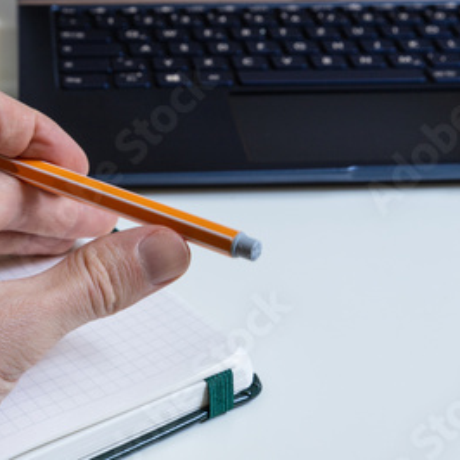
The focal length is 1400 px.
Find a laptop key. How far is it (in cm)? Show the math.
Pixel: (331, 76)
Edge pixels: (239, 78), (424, 76)
Size in pixels = sqrt((424 - 239)^2 + (78 - 76)^2) = 185 px
Physical size ≈ 9.3 cm
Depth = focal length * physical size / size in pixels = 1400 * 9.3 / 185 = 70.4 cm
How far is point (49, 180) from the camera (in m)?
0.570
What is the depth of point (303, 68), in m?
0.717
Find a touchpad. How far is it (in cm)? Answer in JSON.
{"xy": [386, 127], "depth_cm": 68.0}
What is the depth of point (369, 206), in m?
0.650
